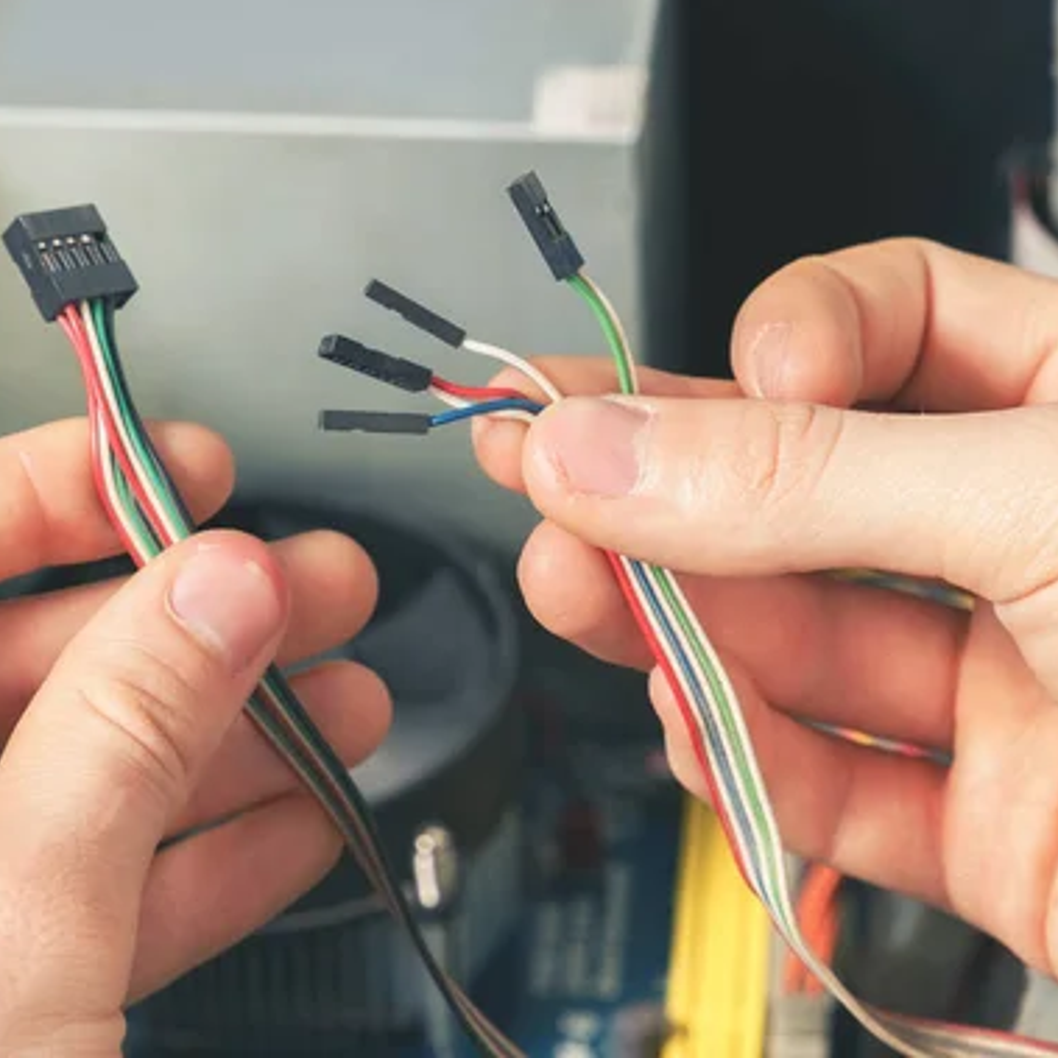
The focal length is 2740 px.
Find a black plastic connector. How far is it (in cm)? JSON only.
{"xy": [68, 258], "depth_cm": 27.2}
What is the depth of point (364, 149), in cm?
31.7
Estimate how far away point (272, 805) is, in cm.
30.7
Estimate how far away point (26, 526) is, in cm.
29.5
